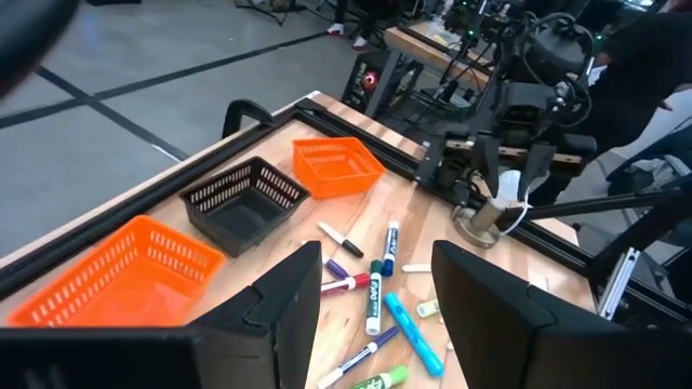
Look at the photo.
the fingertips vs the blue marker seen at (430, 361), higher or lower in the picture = higher
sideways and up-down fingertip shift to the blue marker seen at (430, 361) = 9.3cm to the right, 29.0cm down
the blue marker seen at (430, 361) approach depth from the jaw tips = 24.7cm
